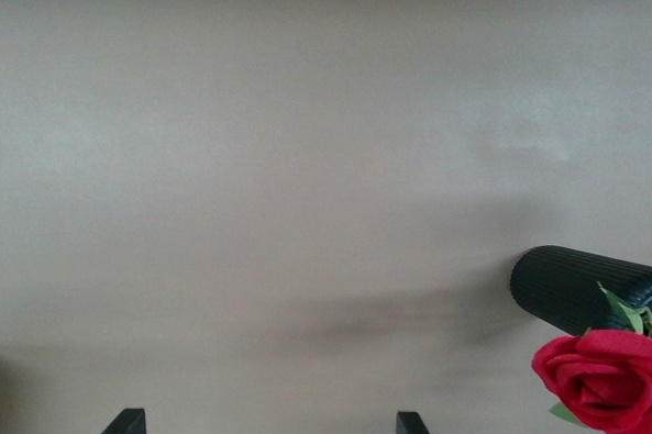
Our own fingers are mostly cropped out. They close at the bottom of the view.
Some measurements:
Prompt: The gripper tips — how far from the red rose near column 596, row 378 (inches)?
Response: about 7.3 in

